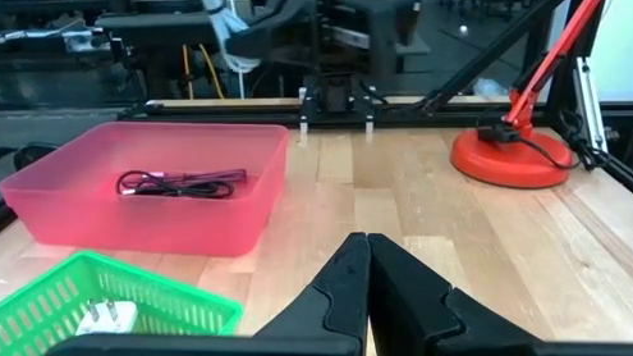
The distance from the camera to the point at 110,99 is 326.1 centimeters.
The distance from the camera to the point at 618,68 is 67.3 centimeters.
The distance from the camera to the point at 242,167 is 53.5 centimeters.
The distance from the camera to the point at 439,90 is 67.4 centimeters.
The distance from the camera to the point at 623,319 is 31.1 centimeters.
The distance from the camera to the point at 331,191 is 50.2 centimeters.
